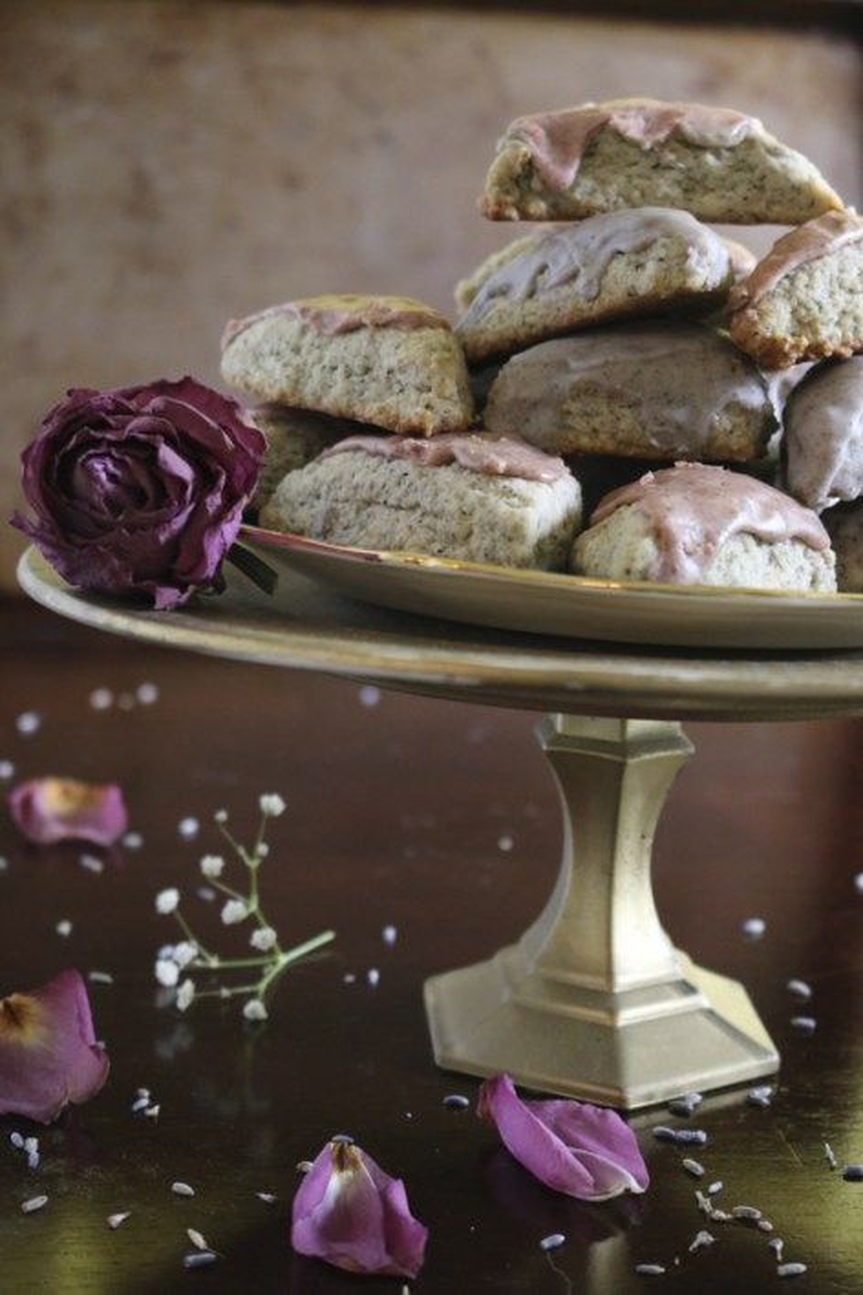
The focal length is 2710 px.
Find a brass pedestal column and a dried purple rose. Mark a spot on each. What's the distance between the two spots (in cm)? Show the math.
Brass pedestal column: at (602, 950), depth ~ 64.8 cm
Dried purple rose: at (141, 487), depth ~ 58.6 cm
Offset across the image ~ 14.9 cm
Depth offset = 64.8 - 58.6 = 6.2 cm
Total distance = sqrt(offset across the image**2 + depth offset**2) = sqrt(14.9**2 + 6.2**2) = 16.1 cm
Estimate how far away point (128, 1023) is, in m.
0.651
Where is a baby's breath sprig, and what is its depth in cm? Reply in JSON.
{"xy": [231, 915], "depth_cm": 69.0}
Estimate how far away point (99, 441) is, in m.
0.589
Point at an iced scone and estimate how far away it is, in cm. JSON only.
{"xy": [651, 165], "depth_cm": 64.1}
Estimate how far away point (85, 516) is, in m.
0.587
